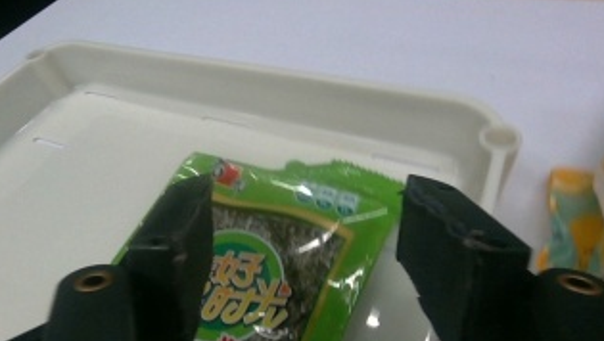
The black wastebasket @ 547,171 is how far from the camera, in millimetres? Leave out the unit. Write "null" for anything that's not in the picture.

null

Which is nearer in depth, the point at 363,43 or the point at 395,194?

point at 395,194

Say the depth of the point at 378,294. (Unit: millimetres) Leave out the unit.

178

